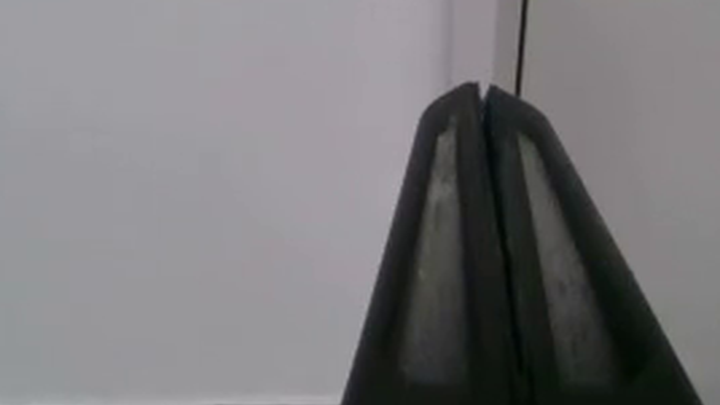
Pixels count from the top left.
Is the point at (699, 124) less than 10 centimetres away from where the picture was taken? No
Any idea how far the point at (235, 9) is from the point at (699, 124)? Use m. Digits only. 0.349
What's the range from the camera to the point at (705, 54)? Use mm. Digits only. 295
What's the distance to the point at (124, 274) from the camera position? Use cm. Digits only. 75.5
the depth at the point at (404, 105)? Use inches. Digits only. 24.6
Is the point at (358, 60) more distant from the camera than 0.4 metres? Yes
